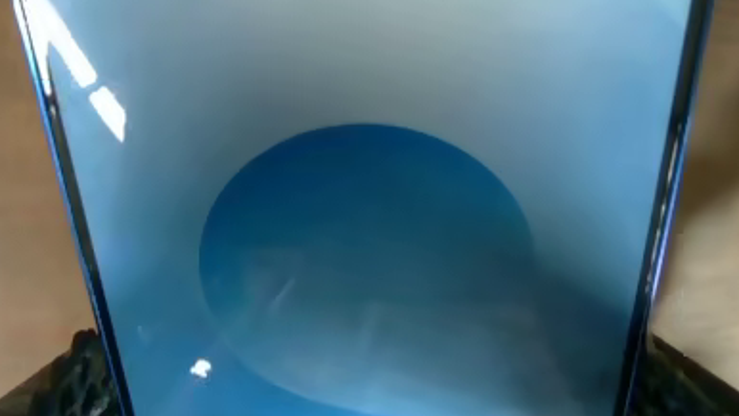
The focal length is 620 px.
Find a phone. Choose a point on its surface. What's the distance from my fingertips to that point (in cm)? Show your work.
Where the fingertips would meet: pixel (371, 371), depth: about 9.5 cm
Phone: pixel (366, 50), depth: about 7.0 cm
Forward = object depth - fingertip depth = 7.0 - 9.5 = -2.5 cm
Right of the fingertips: about 0.0 cm
Down from the fingertips: about -4.5 cm
Distance = sqrt(forward^2 + right^2 + down^2) = sqrt((-2.5)^2 + 0.0^2 + (-4.5)^2) = 5.1 cm
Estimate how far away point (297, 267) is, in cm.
8.0
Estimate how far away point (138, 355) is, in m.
0.086
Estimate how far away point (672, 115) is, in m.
0.071
